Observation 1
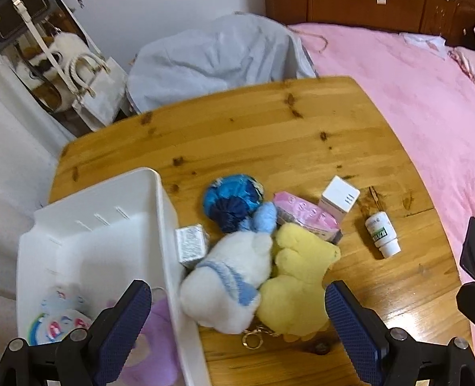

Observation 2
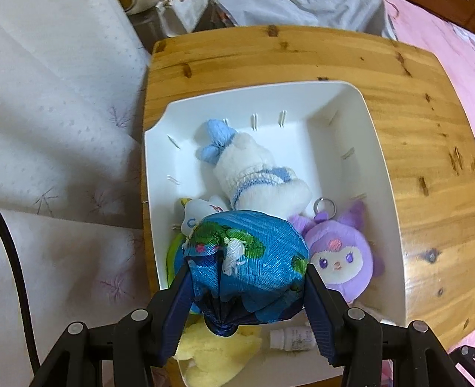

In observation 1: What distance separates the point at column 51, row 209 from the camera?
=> 0.258m, roughly.
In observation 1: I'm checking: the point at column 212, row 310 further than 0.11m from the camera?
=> Yes.
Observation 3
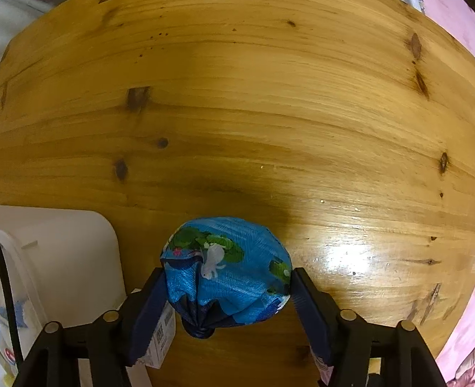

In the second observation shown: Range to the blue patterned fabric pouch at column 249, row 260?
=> Close to 0.095m.
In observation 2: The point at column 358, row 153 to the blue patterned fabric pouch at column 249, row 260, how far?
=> Somewhere around 0.206m.
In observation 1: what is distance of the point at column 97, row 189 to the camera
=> It's roughly 0.260m from the lens.
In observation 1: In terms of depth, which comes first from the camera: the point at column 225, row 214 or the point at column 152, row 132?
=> The point at column 225, row 214 is nearer the lens.
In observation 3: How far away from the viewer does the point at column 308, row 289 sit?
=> It's about 0.086m away.
